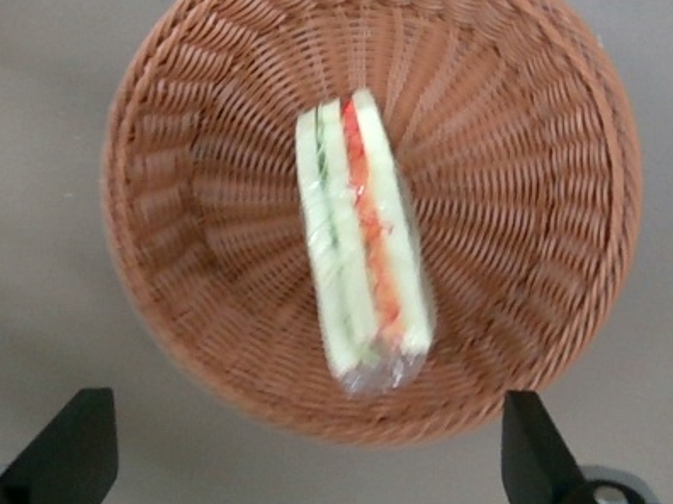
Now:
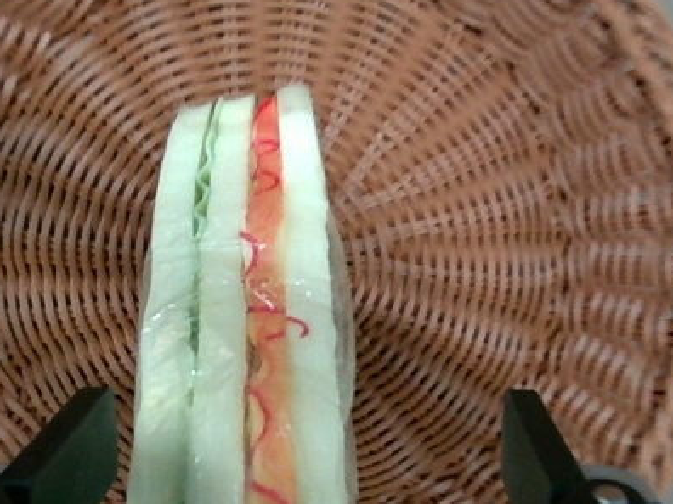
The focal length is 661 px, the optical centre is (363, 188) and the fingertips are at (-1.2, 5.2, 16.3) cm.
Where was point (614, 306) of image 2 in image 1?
[581, 186]
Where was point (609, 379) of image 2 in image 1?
[582, 231]
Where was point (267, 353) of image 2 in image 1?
[373, 245]
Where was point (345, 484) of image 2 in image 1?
[424, 302]
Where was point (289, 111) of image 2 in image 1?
[363, 107]
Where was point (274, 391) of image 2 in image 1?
[379, 262]
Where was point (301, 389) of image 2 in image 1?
[393, 260]
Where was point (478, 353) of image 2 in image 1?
[503, 228]
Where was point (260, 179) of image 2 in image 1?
[352, 151]
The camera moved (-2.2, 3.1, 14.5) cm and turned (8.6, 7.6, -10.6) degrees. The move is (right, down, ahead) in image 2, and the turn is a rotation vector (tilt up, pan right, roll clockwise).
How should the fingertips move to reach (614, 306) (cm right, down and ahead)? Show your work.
In image 1: (581, 186)
Lens distortion: small
Corrected for the turn = (581, 186) rotated by (-8.6, -7.6, 10.6) degrees = (478, 316)
Disparity in x = 478 - 614 = -136 px
Pixels from centre = 478 - 363 = 115 px
Depth = (focal length * move right - pixels from centre * move ahead) / disparity = (661 * (-2.2) - 115 * 14.5) / (-136) = (-1454.2 - 1667.5) / (-136) = -3121.7 / (-136) = 23.0 cm
Right of the camera = (x - centre x) * depth / focal length = (614 - 363) * 23.0 / 661 = 8.7 cm
Down from the camera = (y - centre y) * depth / focal length = (306 - 188) * 23.0 / 661 = 4.1 cm
Offset = (right, down, depth) - fingertips = (8.7, 4.1, 23.0) - (-1.2, 5.2, 16.3) = (9.9, -1.1, 6.7) cm
Between the fingers? no
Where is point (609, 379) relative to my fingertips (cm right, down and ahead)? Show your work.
In image 1: (582, 231)
Lens distortion: small
Corrected for the turn = (582, 231) rotated by (-8.6, -7.6, 10.6) degrees = (472, 360)
Disparity in x = 472 - 609 = -137 px
Pixels from centre = 472 - 363 = 109 px
Depth = (focal length * move right - pixels from centre * move ahead) / disparity = (661 * (-2.2) - 109 * 14.5) / (-137) = (-1454.2 - 1580.5) / (-137) = -3034.7 / (-137) = 22.2 cm
Right of the camera = (x - centre x) * depth / focal length = (609 - 363) * 22.2 / 661 = 8.3 cm
Down from the camera = (y - centre y) * depth / focal length = (379 - 188) * 22.2 / 661 = 6.4 cm
Offset = (right, down, depth) - fingertips = (8.3, 6.4, 22.2) - (-1.2, 5.2, 16.3) = (9.5, 1.2, 5.9) cm
Between the fingers? no
